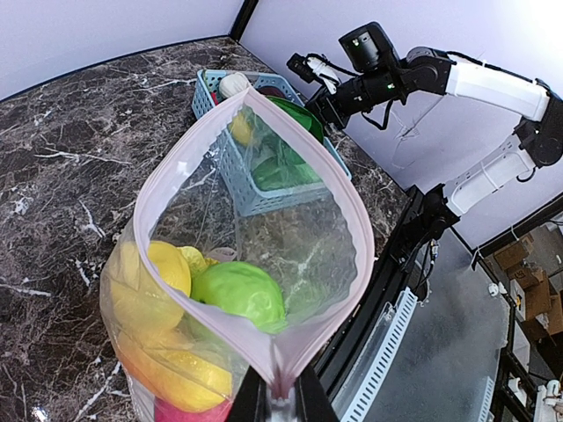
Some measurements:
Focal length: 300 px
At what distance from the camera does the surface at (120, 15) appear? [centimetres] 48.9 cm
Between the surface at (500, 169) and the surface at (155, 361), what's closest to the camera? The surface at (155, 361)
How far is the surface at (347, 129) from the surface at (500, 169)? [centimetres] 48.6 cm
